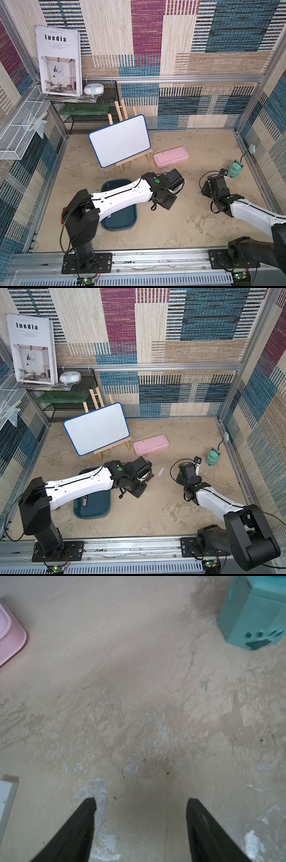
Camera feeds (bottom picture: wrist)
up/down move to align with the teal paw-print container near x=266, y=613 (tool frame): up by 9.9 centimetres
lateral correction for the teal paw-print container near x=266, y=613: right
gripper advance to level with the teal paw-print container near x=266, y=613: 7.8 centimetres
